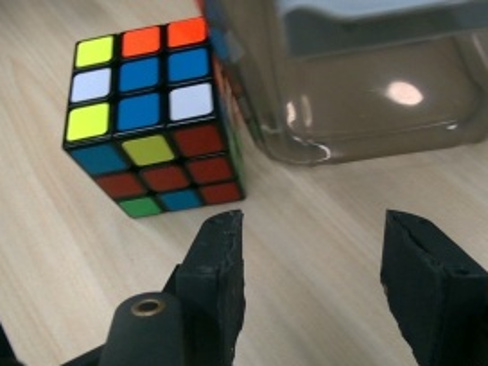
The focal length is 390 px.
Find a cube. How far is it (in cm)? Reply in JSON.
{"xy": [149, 115], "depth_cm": 13.4}
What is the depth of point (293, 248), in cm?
16.8
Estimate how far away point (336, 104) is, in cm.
14.1
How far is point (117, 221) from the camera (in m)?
0.18
